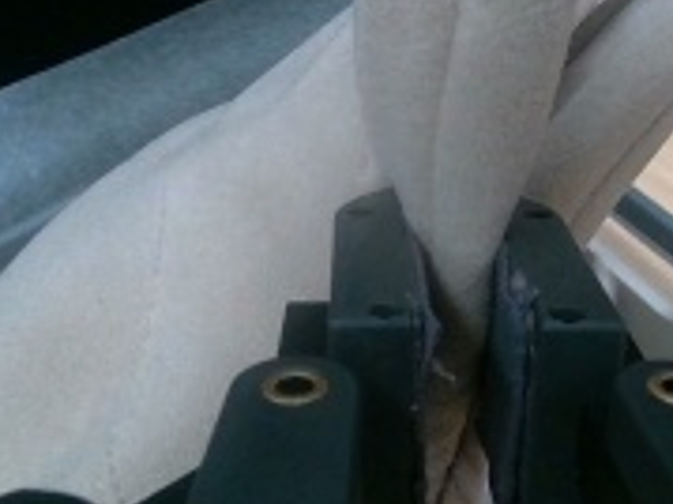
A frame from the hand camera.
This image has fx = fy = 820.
Give the 3D distance separating pixel <28, 468> and pixel <321, 242>. Round it. Write numbers in words.
six centimetres

Which is at less depth: pixel <629, 295> or pixel <28, 468>?
pixel <28, 468>

depth from camera for pixel <238, 306>
Round it. Write numbers in words.
twelve centimetres

For this image, determine the depth of pixel <321, 242>. Round it. Write numbers in words.
thirteen centimetres

Say how far pixel <238, 306> is from pixel <554, 453>. Round it. Write numbers in words.
six centimetres

